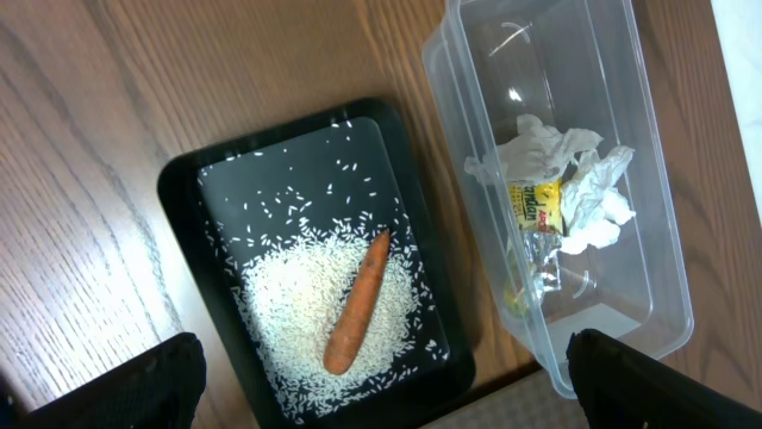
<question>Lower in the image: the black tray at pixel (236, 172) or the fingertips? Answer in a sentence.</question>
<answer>In the image, the fingertips appear lower than the black tray at pixel (236, 172).</answer>
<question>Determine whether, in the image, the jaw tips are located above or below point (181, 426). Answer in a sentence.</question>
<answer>The jaw tips appear above point (181, 426) in the image.</answer>
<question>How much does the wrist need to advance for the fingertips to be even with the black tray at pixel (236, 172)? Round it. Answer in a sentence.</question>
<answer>Looking down the gripper's axis, the fingertips are behind the black tray at pixel (236, 172) by 23 cm.</answer>
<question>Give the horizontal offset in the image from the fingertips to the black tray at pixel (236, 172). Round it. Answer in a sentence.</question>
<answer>The lateral move that lines the hand up with the black tray at pixel (236, 172) is 12 cm to the left.</answer>
